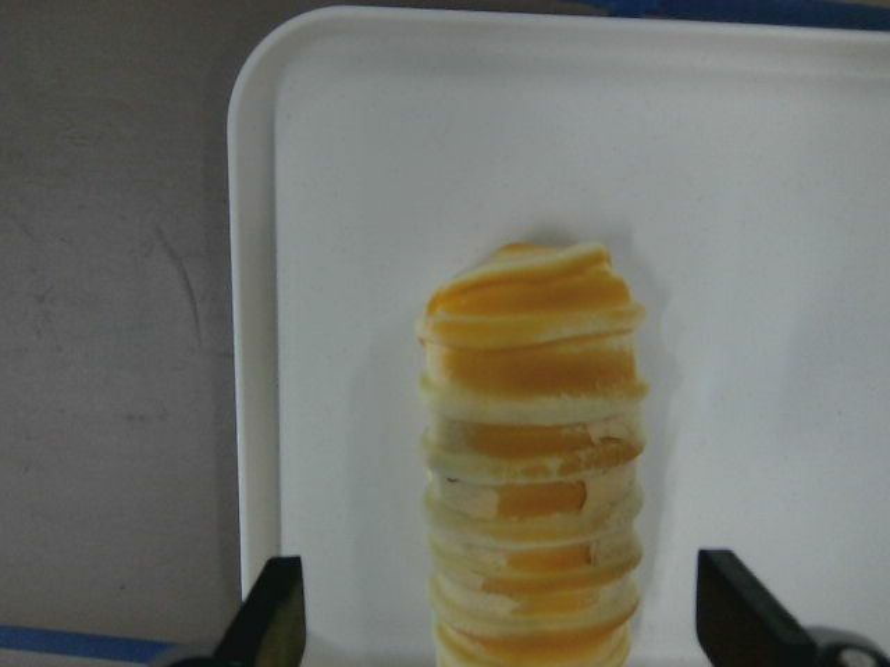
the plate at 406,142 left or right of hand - Left.
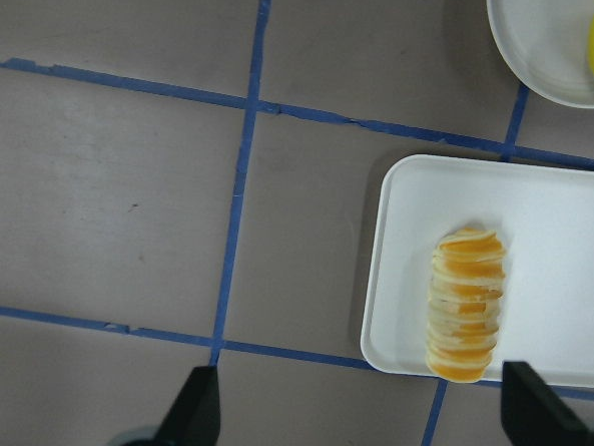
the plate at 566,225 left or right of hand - Right.
